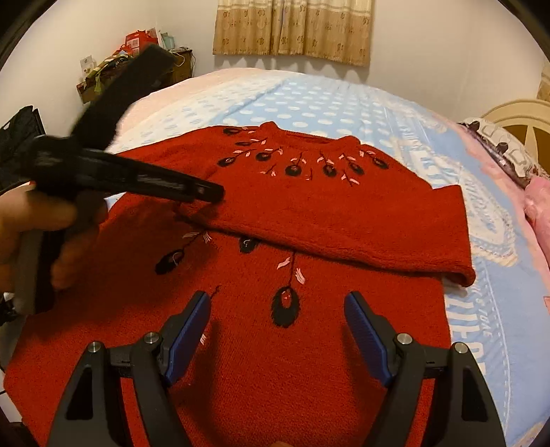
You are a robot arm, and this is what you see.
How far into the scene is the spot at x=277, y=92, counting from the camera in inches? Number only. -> 23.3
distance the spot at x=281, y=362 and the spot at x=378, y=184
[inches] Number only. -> 9.5
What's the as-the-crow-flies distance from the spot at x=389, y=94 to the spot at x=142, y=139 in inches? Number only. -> 47.2
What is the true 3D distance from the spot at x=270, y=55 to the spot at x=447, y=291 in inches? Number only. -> 90.4
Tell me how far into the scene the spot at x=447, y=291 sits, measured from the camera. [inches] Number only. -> 6.0
